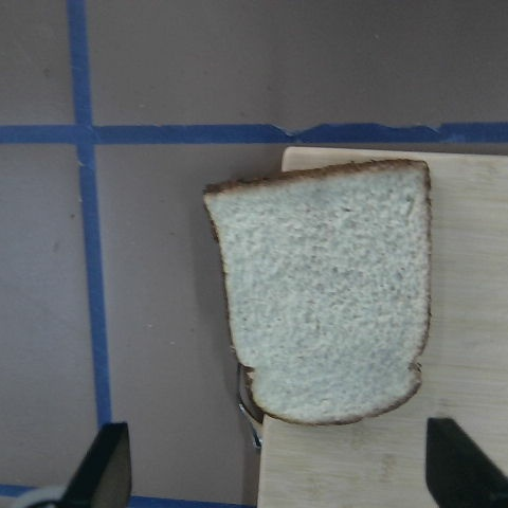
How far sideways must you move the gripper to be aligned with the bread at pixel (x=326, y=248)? It comes to 3.0 cm right.
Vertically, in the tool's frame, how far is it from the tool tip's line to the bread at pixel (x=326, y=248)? That's 5.2 cm up, gripper frame.
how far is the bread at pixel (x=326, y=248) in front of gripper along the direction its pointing Still 8.3 cm.
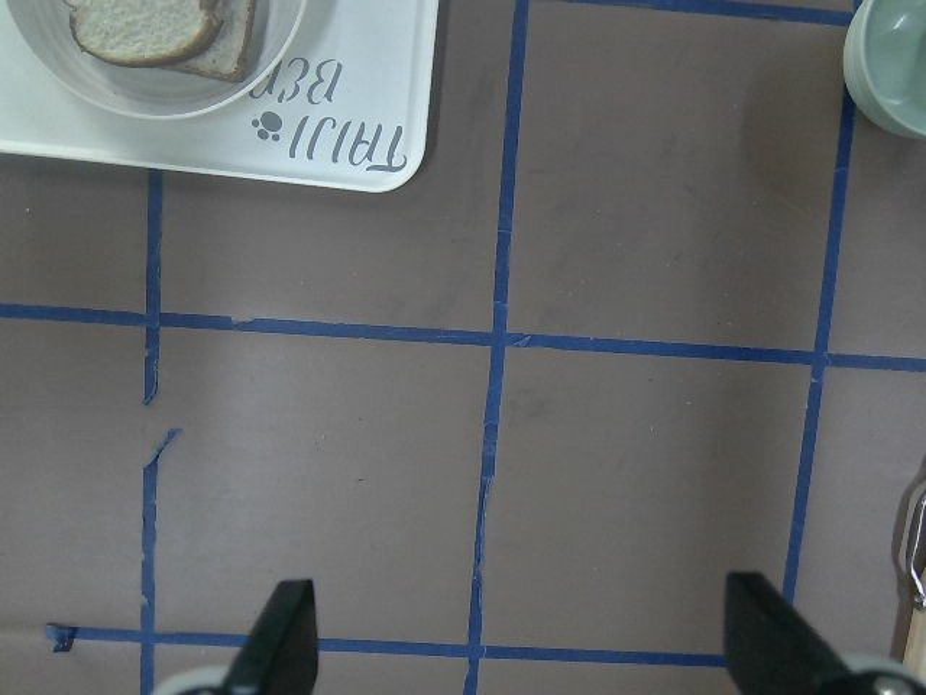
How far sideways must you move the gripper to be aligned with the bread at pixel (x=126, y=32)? It comes to 22.4 cm left.
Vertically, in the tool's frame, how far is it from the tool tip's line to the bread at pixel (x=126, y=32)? That's 22.4 cm up, gripper frame.
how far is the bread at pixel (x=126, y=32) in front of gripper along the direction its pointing Still 28.2 cm.
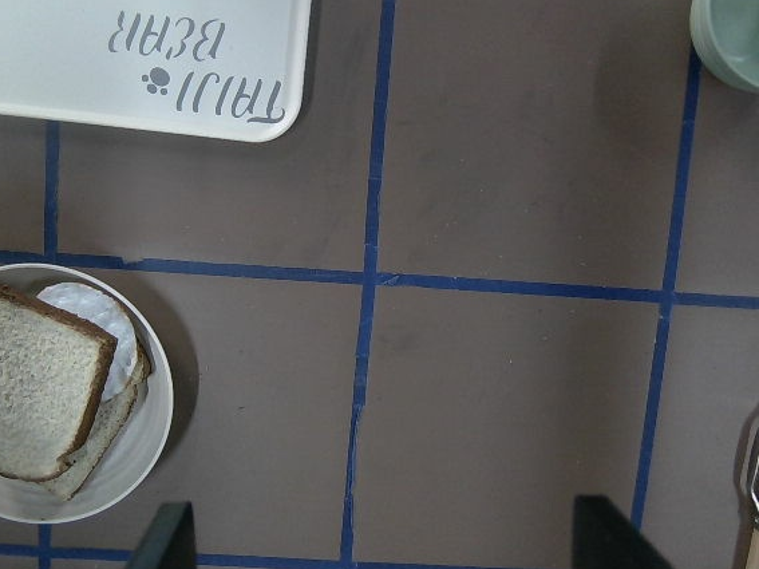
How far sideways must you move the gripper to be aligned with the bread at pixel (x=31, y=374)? It comes to 22.8 cm left.
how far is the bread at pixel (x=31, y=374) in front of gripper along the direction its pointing Still 28.0 cm.
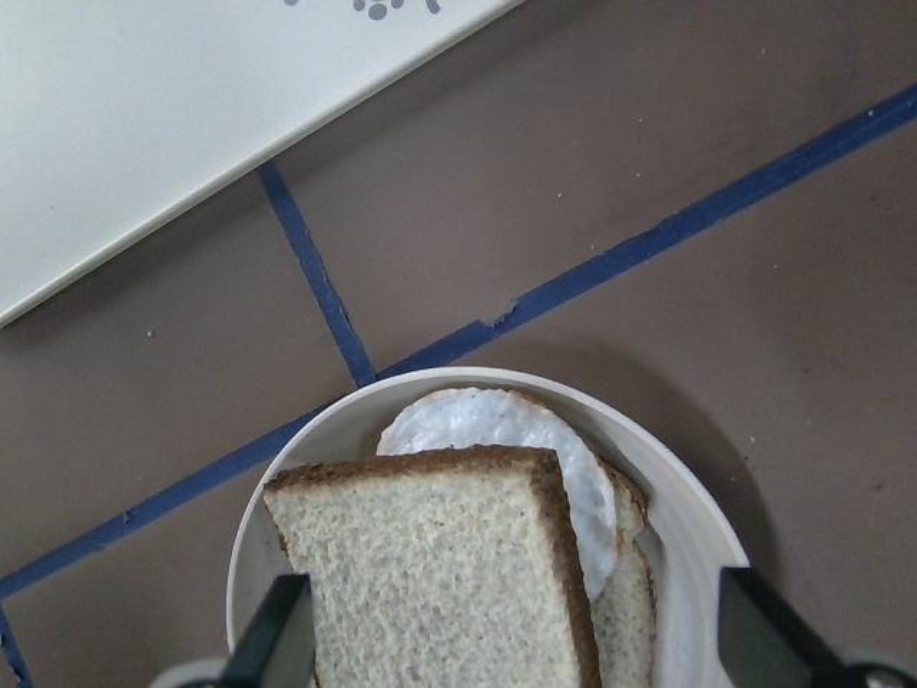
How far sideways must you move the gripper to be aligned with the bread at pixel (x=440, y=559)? It comes to 1.9 cm left.
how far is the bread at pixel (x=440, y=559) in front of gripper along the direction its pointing Still 5.6 cm.
